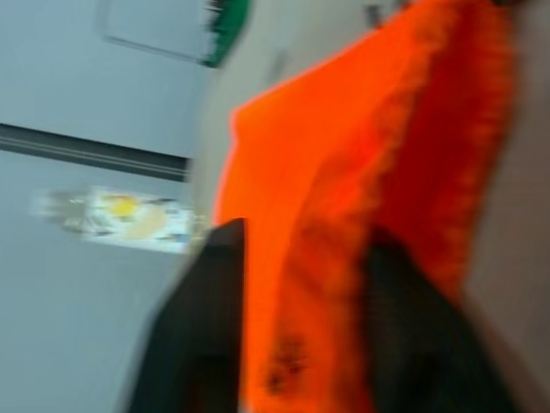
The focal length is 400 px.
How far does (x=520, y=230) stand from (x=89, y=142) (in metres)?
0.755

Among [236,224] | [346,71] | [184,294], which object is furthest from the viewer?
[346,71]

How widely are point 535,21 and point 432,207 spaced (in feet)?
0.149

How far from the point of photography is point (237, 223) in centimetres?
8.9

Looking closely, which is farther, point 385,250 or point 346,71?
point 346,71

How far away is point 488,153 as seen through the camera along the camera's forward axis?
86mm

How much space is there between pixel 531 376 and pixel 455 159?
0.045 meters

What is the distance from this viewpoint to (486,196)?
86 mm

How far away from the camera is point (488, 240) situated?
0.087 m

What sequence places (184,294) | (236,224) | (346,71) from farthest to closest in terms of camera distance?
(346,71) → (236,224) → (184,294)

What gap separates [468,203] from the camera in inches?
3.42

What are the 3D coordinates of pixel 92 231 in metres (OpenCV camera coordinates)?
(-0.197, 0.027, 0.417)

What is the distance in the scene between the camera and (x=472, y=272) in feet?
0.290

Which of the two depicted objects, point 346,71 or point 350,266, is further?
point 346,71

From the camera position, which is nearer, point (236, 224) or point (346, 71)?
point (236, 224)

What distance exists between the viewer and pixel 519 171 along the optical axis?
83 millimetres

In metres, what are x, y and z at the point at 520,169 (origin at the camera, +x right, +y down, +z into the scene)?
(0.051, -0.008, 0.083)

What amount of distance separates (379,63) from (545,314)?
6.6 cm

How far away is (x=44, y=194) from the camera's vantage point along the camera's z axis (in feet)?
1.404

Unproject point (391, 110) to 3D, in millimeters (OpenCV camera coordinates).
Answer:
(24, -20, 84)

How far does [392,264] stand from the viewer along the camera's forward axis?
3.00 inches

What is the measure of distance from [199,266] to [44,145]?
2.460 feet

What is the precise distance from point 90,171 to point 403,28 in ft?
2.414
